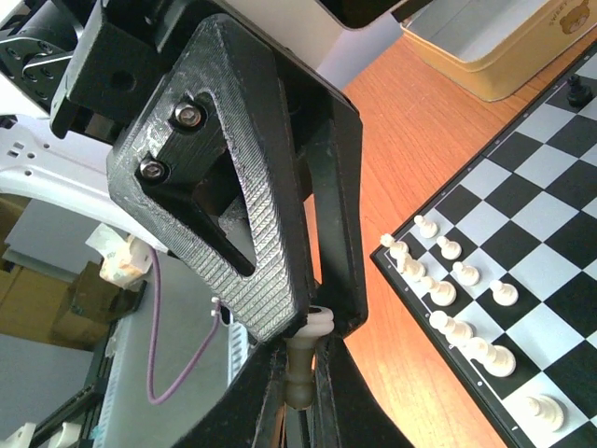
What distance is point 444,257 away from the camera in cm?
30.6

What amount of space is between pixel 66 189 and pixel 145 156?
320 mm

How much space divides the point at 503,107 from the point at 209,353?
1.545 feet

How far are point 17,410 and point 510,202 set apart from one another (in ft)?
9.89

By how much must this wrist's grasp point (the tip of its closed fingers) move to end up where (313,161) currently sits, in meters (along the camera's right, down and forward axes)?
(0.003, -0.052, 0.019)

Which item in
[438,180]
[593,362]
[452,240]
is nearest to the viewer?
[593,362]

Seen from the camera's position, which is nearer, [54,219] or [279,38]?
[279,38]

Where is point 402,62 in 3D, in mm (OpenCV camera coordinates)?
(150, -231, 523)

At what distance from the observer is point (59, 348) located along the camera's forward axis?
2.73m

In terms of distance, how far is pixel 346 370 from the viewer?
0.07 meters

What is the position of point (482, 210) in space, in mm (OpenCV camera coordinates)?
(155, -10, 304)

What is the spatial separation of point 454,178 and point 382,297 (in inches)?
5.22

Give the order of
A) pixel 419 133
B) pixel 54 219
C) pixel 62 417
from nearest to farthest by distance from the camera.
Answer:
1. pixel 419 133
2. pixel 62 417
3. pixel 54 219

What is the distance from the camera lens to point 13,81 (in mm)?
215

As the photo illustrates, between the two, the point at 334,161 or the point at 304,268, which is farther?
the point at 334,161

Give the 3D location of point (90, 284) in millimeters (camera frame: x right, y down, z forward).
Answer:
(-1745, 521, 3049)

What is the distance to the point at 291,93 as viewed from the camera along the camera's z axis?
11.9 cm

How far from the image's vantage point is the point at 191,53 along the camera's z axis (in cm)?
9.6

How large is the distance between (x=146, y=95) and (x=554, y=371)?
26.3 centimetres

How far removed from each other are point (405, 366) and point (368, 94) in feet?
1.29

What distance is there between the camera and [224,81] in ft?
0.29

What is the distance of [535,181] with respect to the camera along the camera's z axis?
0.933 feet

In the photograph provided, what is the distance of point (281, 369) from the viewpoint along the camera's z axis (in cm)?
8.1

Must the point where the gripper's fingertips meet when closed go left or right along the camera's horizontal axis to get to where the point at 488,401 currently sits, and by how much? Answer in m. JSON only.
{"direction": "right", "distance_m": 0.123}

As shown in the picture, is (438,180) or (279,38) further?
(438,180)

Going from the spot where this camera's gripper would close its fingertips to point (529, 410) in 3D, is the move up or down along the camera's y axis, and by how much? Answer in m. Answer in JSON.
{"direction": "down", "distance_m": 0.070}

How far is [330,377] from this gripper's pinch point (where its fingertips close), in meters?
0.03
